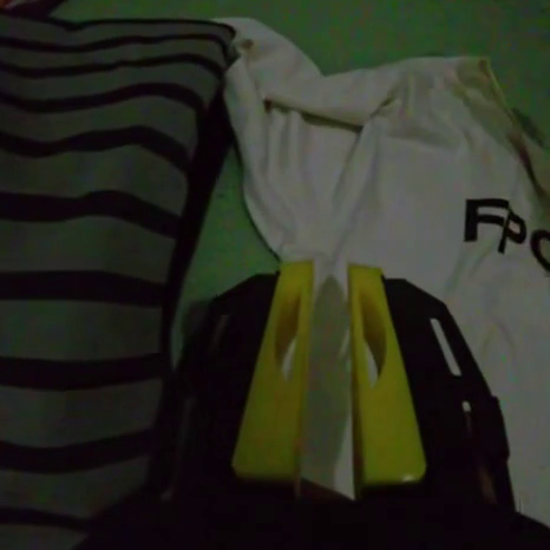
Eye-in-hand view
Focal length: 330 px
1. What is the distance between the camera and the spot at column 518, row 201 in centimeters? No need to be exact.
42 centimetres
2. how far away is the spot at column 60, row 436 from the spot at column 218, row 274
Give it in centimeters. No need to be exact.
22 centimetres
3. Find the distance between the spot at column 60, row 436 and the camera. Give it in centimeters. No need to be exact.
19 centimetres
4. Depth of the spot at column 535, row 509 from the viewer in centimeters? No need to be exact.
27 centimetres
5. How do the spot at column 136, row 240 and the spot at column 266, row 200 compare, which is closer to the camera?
The spot at column 136, row 240
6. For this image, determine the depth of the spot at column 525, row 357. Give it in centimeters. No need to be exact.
35 centimetres
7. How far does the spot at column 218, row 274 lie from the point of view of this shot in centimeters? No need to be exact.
36 centimetres
